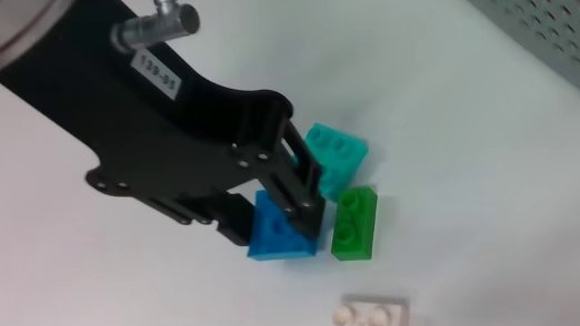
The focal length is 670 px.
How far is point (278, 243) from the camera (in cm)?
30.0
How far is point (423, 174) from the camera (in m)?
0.307
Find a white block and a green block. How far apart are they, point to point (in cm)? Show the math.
White block: pixel (357, 319), depth: about 27.2 cm
Green block: pixel (351, 244), depth: about 29.2 cm
Offset across the image: about 2.5 cm
Depth offset = 29.2 - 27.2 = 2.0 cm
Straight-line distance = sqrt(offset across the image^2 + depth offset^2) = sqrt(2.5^2 + 2.0^2) = 3.2 cm
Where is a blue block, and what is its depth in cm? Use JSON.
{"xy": [275, 241], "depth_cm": 30.2}
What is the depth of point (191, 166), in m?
0.245
